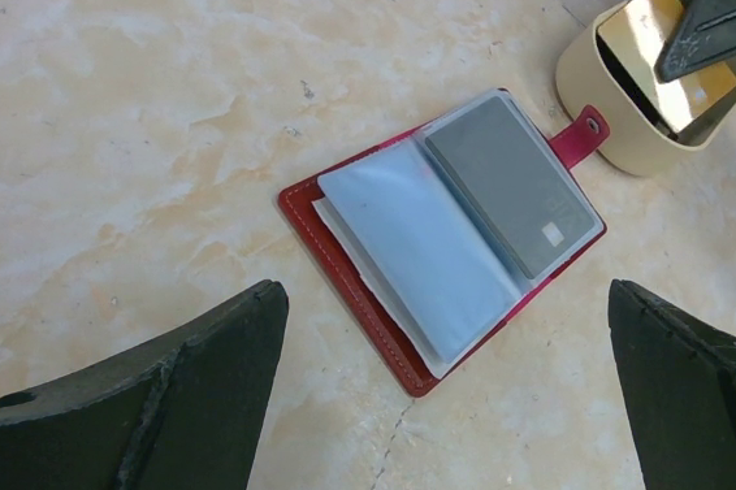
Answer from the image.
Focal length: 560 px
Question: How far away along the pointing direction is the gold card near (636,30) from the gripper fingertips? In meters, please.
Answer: 0.236 meters

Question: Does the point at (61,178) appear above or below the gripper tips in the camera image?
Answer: above

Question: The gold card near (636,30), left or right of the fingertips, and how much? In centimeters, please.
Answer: right by 11.9 centimeters

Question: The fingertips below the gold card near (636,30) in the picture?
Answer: yes

